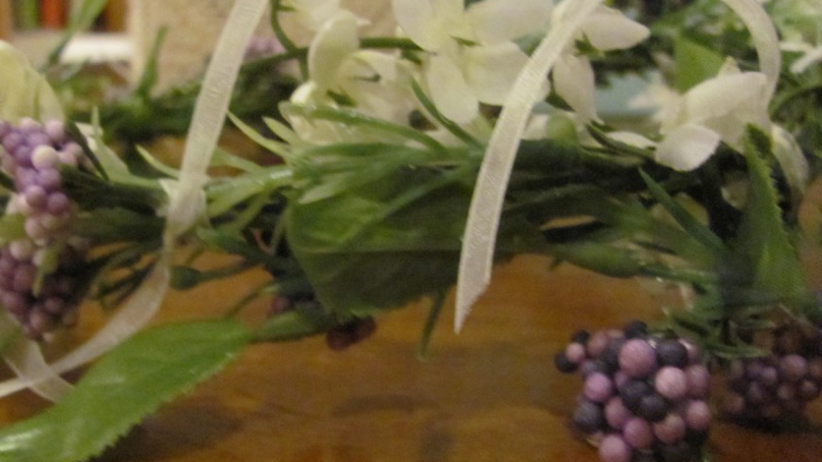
Roughly how far is the white flower petal at <511, 14> from the white artificial flower at <465, 33> in the actual scene?
Answer:
0.9 cm
From this vantage point, how far off is the white flower petal at <511, 14>?
A) 11.7 cm
B) 23.8 cm
C) 5.7 cm
Answer:
B
distance camera the white artificial flower at <465, 33>
A) 24.1 cm
B) 41.6 cm
C) 72.1 cm
Answer:
A
What's the straight distance from point <397, 452> over to point <733, 305>?
A) 10.4 cm
B) 15.6 cm
C) 6.9 cm
D) 23.3 cm
Answer:
C
Give me the depth of point <178, 361>.
A) 35.1 cm
B) 50.6 cm
C) 24.4 cm
D) 16.9 cm
Answer:
C
how far away is point <397, 452> from the camera in this shot
A) 40.3 cm
B) 25.4 cm
C) 63.9 cm
Answer:
B
